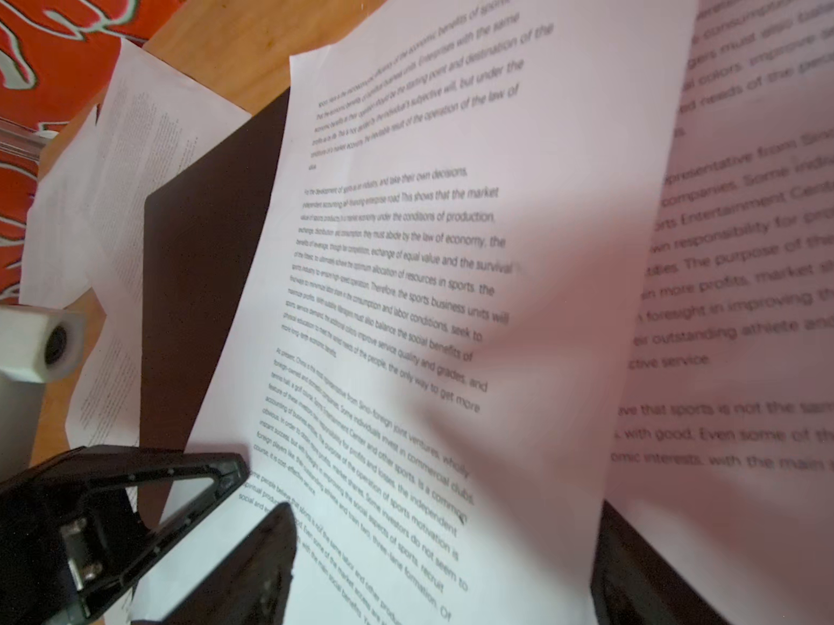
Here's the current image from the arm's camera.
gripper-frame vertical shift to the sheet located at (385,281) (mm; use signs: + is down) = -31
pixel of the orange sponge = Not in frame.
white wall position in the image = No white wall in this image.
